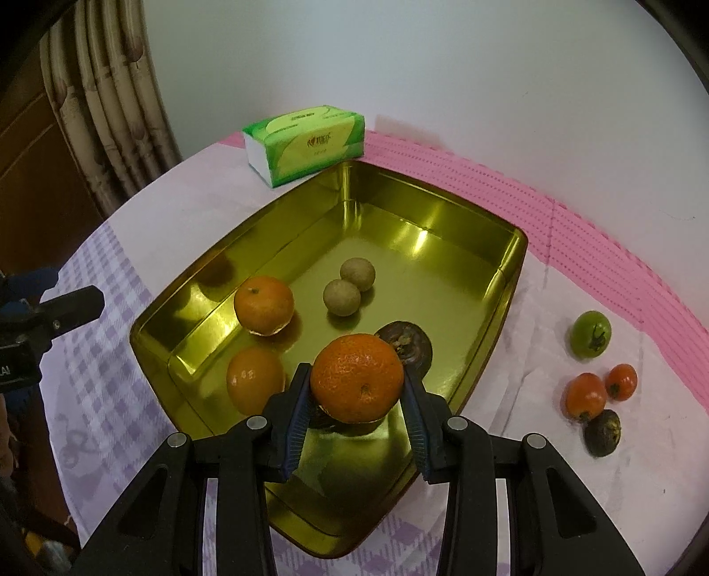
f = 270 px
Q1. Of the two, the surface at 250,457 and the green fruit at 590,333, which one is farther back?
A1. the green fruit at 590,333

Q2. distance from camera to the surface at 223,308?
A2. 0.194 m

Q3. Which object lies further away from the lens, the dark brown fruit at 417,346 or the green tissue pack at 306,142?
A3. the green tissue pack

